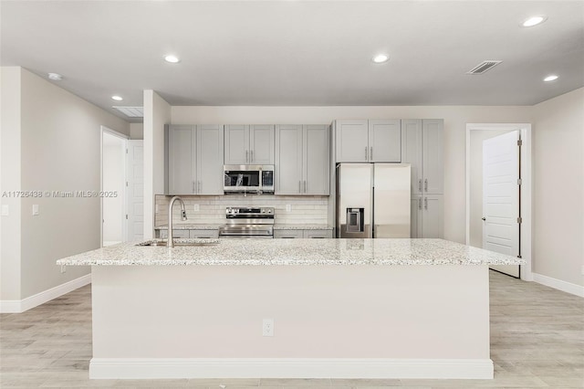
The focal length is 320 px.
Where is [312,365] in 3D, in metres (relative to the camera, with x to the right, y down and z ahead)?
(0.14, 1.20, 2.23)

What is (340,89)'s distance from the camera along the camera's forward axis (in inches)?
160

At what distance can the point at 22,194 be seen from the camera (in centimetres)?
353

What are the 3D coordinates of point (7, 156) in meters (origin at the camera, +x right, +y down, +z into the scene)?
(-3.12, -0.42, 3.49)

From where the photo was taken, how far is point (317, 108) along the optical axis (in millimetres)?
4867

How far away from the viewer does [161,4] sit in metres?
2.29

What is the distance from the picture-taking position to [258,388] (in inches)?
82.5

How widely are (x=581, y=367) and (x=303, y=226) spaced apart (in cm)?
311

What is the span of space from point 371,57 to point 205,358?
9.95 ft

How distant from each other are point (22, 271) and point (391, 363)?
391 cm

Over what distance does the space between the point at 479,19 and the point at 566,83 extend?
242cm

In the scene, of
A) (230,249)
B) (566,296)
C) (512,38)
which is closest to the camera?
(230,249)

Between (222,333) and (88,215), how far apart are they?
3.59 m

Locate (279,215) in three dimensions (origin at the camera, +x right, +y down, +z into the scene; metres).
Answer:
(-0.19, 0.32, 4.92)

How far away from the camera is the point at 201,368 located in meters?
2.22

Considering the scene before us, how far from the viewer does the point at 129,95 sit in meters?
4.32

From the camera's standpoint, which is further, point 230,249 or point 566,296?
point 566,296

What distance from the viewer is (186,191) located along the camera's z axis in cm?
463

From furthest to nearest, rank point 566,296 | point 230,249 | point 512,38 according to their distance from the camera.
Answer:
point 566,296
point 512,38
point 230,249

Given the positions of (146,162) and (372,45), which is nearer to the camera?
(372,45)

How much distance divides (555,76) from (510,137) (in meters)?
1.50

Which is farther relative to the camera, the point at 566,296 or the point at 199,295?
the point at 566,296

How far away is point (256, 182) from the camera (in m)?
4.59
